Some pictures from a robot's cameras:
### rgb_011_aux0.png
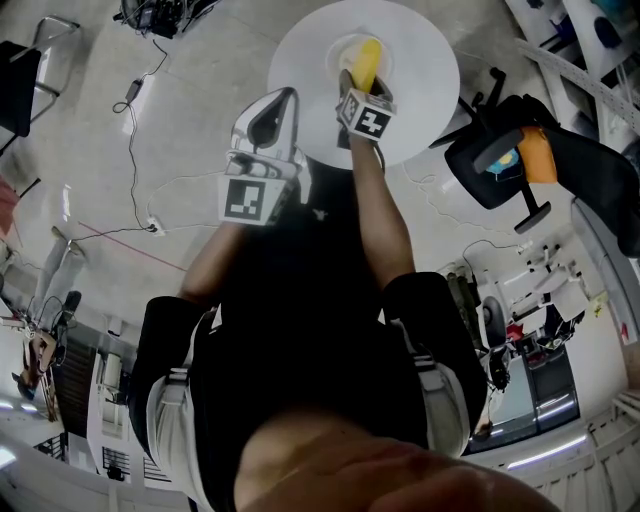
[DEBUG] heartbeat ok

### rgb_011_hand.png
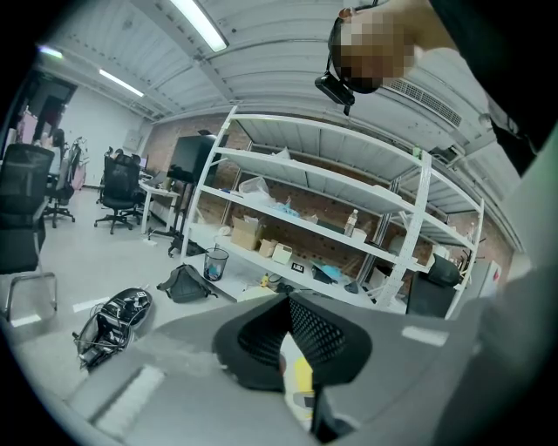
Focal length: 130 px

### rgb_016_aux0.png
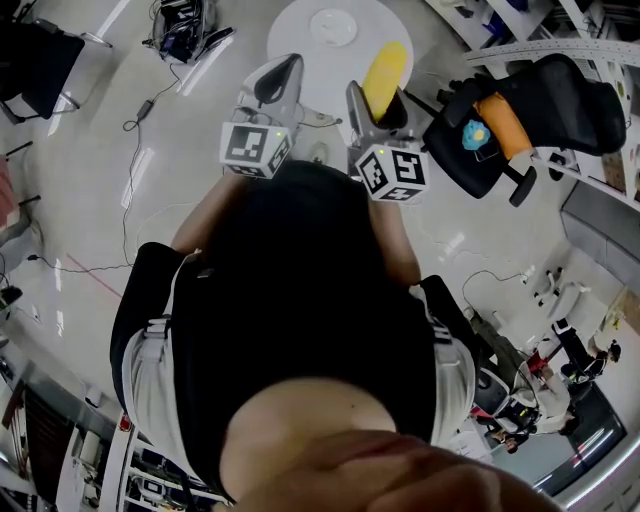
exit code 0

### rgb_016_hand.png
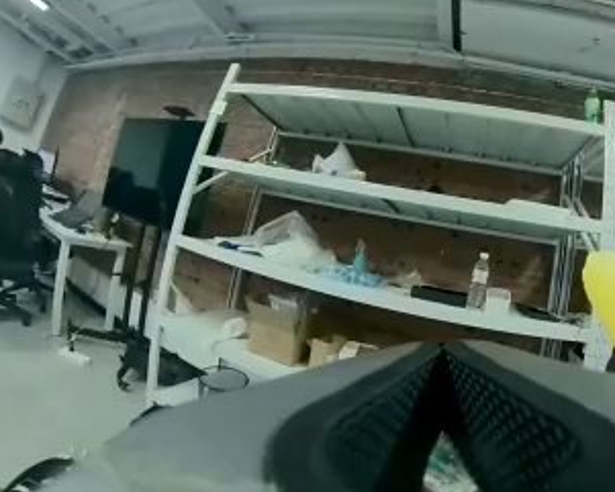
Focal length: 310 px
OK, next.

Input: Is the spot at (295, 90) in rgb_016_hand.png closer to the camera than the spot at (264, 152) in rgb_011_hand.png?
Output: Yes
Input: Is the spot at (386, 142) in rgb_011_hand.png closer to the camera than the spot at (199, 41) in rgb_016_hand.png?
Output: Yes
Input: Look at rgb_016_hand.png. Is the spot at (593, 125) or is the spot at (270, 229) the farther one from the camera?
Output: The spot at (270, 229)
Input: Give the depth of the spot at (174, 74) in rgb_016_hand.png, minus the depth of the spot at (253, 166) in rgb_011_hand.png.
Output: 1.40 meters
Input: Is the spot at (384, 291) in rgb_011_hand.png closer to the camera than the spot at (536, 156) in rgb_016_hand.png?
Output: Yes
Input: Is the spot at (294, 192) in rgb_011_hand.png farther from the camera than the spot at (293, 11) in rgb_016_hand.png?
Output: No
